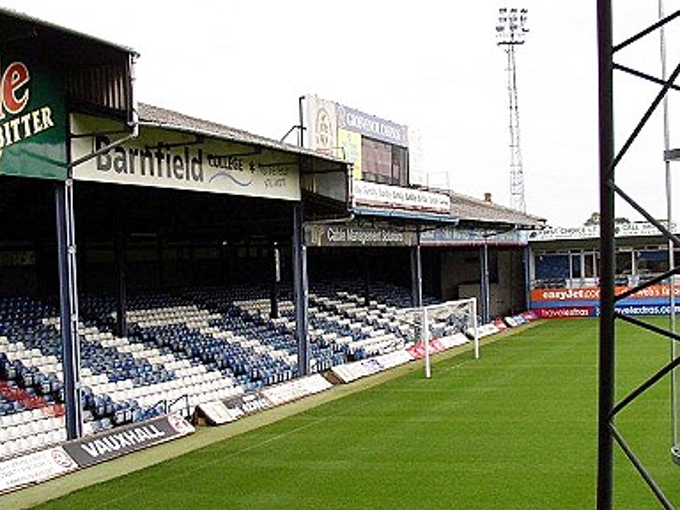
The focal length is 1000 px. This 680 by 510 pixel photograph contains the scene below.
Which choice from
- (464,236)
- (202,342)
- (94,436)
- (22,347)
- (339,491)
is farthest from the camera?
(464,236)

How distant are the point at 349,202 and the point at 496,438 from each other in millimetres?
11594

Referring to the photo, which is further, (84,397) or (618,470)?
(84,397)

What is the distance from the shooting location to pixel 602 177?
6.68 meters

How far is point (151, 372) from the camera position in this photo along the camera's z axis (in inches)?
1102

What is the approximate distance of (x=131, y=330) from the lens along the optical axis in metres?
31.5

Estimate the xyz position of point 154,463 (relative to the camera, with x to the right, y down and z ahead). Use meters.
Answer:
(-3.79, 4.26, 20.07)

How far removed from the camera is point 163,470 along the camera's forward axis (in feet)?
63.0

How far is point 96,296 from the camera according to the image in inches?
1358

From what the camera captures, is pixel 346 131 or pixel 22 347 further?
pixel 346 131

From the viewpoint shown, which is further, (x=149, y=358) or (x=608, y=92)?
(x=149, y=358)

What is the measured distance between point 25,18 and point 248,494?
885 cm

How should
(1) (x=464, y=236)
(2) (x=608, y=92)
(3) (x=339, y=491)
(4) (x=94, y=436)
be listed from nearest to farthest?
(2) (x=608, y=92)
(3) (x=339, y=491)
(4) (x=94, y=436)
(1) (x=464, y=236)

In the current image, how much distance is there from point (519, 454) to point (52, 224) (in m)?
16.8

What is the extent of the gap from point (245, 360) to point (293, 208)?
5481 millimetres

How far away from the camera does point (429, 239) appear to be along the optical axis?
49.5m

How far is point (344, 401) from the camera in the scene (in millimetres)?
28949

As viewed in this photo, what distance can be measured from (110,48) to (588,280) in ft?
165

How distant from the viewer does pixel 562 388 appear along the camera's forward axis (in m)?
29.8

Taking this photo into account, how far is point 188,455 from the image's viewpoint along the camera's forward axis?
20.7 m

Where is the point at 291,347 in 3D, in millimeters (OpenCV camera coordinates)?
(-1811, 3458, 36909)

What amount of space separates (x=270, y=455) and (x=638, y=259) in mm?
49191

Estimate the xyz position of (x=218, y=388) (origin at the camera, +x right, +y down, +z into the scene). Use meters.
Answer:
(-3.57, 3.94, 29.04)
